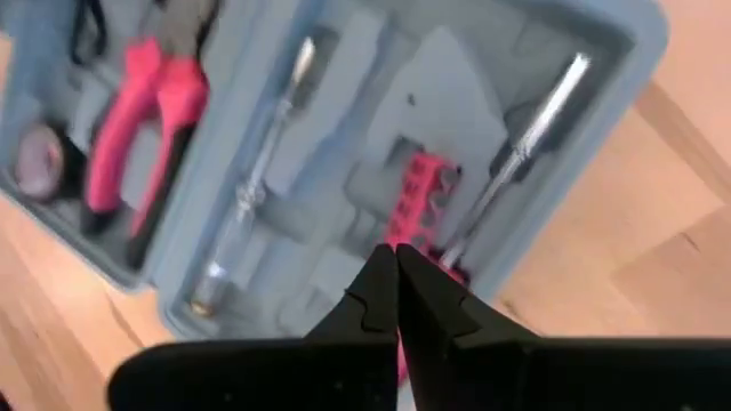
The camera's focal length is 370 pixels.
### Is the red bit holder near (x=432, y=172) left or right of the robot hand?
right

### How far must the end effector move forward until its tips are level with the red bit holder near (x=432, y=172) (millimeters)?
47 mm

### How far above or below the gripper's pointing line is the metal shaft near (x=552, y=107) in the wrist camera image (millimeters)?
42 mm up

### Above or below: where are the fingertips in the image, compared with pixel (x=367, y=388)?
above

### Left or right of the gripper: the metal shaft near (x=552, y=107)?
right

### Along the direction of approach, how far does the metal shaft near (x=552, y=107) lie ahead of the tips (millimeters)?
47 mm

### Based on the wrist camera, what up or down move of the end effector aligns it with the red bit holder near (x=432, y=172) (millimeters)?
17 mm up

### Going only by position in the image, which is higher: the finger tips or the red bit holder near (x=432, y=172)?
the red bit holder near (x=432, y=172)

